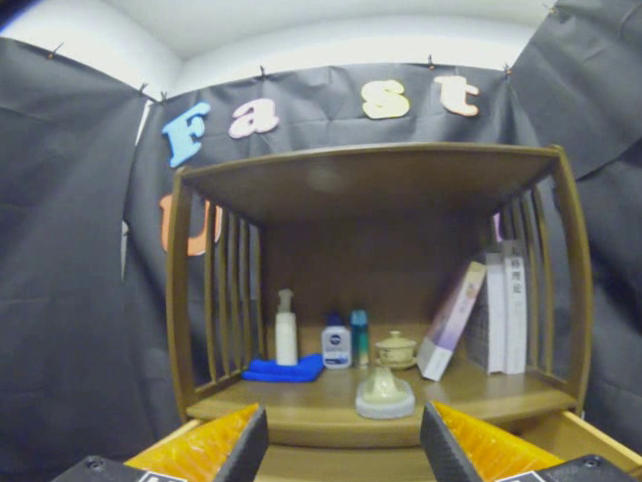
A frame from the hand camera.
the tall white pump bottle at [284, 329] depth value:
639 millimeters
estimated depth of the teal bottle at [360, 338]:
628 millimeters
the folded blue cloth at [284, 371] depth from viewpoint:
529 millimeters
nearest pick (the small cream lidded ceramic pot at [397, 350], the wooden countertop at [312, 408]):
the wooden countertop
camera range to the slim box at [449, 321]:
473 millimeters
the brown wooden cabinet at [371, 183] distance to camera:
488 millimeters
